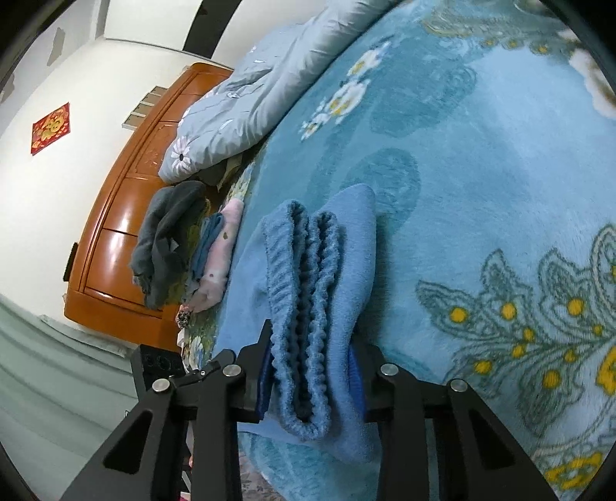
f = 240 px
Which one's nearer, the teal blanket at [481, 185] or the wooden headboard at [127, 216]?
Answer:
The teal blanket
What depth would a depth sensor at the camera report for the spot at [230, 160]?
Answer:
Approx. 30.7 inches
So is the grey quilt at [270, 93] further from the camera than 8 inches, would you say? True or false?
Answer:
True
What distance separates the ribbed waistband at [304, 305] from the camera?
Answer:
Approx. 4.2 inches
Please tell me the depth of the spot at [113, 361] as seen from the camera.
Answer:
Approx. 29.9 inches
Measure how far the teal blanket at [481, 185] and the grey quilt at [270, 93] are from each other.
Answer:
Approx. 24.3 inches
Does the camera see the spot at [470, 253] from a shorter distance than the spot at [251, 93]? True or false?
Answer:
True
